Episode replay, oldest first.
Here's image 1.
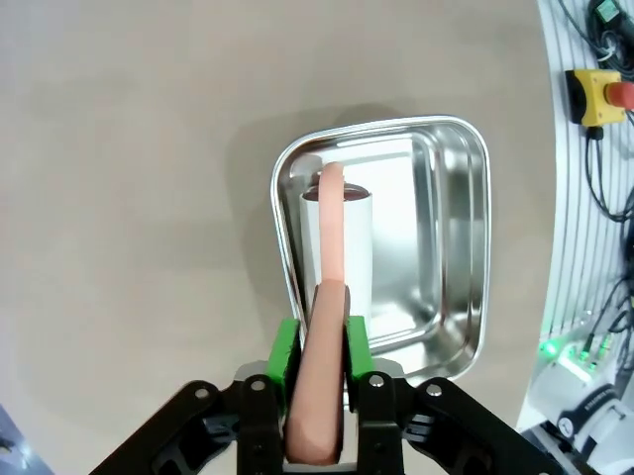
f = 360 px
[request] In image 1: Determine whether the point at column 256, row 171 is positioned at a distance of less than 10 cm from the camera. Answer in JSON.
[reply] {"answer": false}
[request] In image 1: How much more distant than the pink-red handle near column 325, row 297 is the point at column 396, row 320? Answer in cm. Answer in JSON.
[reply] {"answer_cm": 11.9}
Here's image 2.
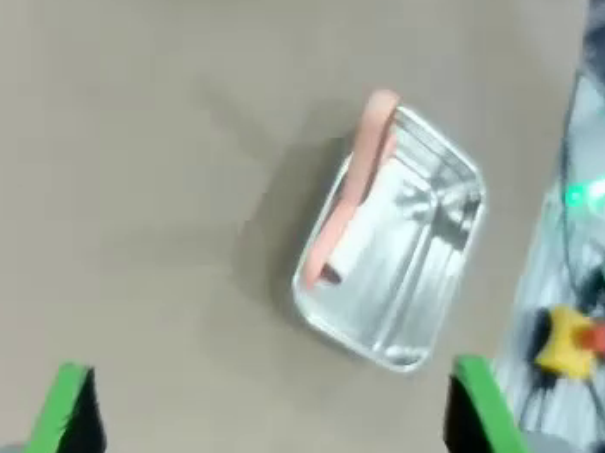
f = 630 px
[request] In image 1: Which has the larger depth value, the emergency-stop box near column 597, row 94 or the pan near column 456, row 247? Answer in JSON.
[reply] {"answer": "emergency-stop box"}
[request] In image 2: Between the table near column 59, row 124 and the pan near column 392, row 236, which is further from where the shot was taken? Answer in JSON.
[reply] {"answer": "pan"}
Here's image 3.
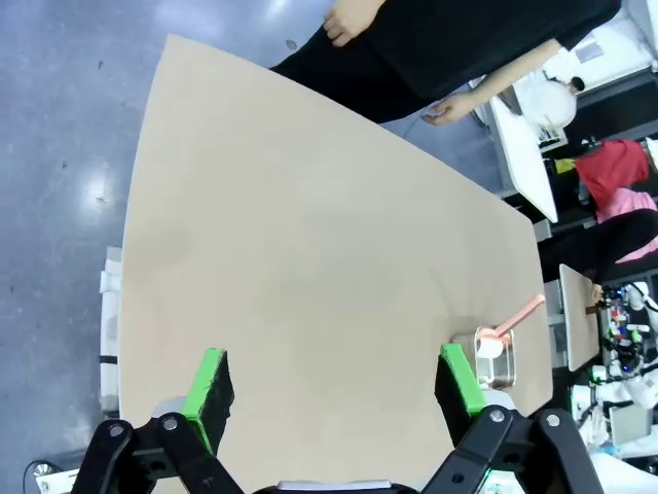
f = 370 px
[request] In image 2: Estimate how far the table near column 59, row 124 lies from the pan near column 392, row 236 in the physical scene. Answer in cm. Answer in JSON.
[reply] {"answer_cm": 27.8}
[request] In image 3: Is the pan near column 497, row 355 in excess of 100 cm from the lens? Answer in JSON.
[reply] {"answer": false}
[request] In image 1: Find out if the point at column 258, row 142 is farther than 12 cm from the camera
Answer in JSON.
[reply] {"answer": true}
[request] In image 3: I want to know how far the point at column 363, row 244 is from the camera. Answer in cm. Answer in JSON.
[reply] {"answer_cm": 51.9}
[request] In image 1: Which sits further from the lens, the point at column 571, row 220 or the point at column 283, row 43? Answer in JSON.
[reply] {"answer": "point at column 571, row 220"}
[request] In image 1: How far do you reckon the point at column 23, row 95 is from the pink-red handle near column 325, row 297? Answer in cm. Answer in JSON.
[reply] {"answer_cm": 25.1}
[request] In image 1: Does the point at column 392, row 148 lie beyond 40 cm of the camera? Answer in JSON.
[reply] {"answer": false}
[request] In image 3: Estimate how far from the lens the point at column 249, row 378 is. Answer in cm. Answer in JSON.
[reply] {"answer_cm": 35.7}
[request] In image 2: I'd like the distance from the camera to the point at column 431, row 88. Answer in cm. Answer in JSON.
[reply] {"answer_cm": 56.6}
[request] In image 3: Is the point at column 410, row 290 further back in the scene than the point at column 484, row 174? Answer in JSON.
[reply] {"answer": false}
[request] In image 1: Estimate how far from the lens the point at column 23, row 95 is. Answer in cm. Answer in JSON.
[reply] {"answer_cm": 18.0}
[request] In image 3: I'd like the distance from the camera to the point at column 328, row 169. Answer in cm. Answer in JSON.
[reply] {"answer_cm": 50.8}
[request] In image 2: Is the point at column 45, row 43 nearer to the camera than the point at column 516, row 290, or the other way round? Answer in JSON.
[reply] {"answer": "point at column 45, row 43"}
